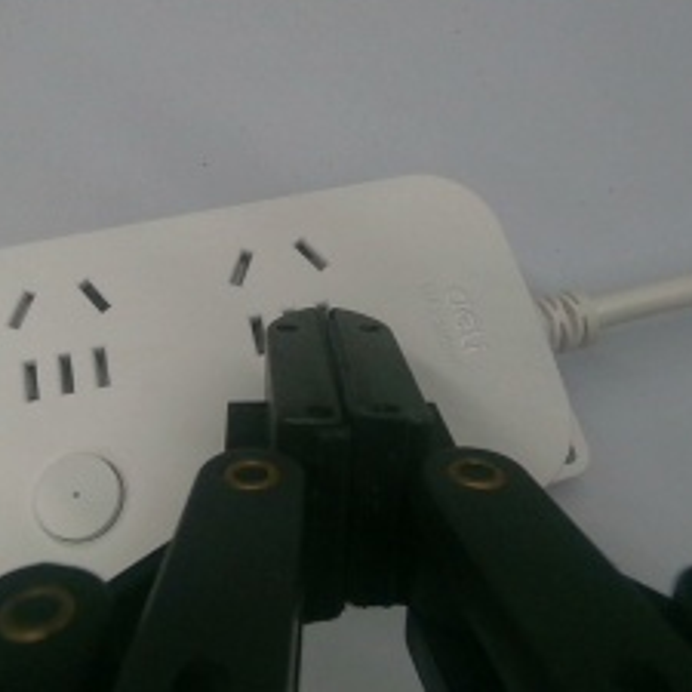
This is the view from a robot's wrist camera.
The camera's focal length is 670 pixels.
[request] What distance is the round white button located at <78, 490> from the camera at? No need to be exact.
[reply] 11 cm
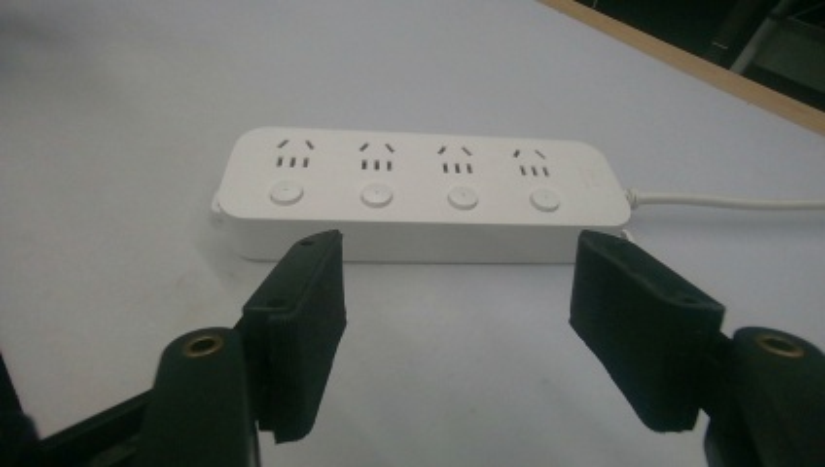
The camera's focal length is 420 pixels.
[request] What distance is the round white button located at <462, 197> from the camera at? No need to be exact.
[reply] 20 cm
